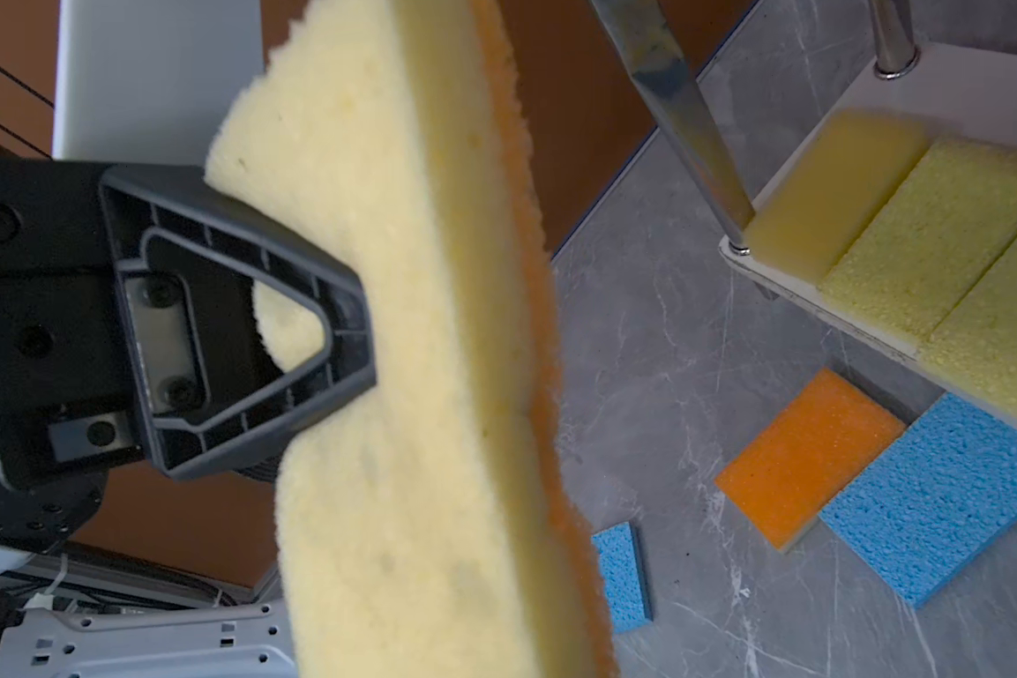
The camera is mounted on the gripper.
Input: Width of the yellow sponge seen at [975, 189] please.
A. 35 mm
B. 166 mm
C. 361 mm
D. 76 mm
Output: D
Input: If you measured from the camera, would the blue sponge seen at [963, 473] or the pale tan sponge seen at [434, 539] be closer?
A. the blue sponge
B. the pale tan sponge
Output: B
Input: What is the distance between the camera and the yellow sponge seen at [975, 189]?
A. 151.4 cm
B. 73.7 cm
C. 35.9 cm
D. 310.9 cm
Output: C
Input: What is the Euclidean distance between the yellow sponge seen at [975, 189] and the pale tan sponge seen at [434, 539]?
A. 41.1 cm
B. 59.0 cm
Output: A
